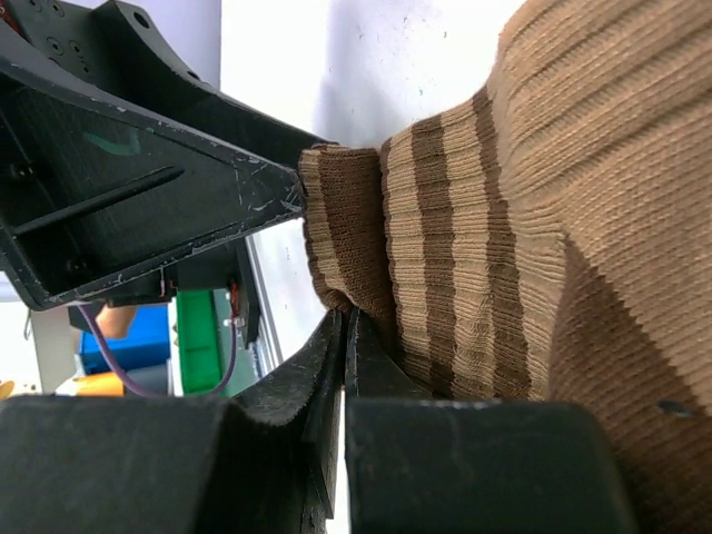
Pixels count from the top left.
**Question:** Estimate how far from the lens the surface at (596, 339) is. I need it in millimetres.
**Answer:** Roughly 61 millimetres.

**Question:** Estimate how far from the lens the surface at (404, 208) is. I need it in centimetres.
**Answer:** I'd estimate 12.1 centimetres.

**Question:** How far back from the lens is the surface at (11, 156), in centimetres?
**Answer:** Maybe 12.7 centimetres.

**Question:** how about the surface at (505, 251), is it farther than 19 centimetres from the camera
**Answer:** No

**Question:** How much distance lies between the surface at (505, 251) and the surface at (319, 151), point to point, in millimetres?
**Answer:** Around 69 millimetres.

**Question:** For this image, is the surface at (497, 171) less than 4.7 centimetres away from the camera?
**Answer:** No

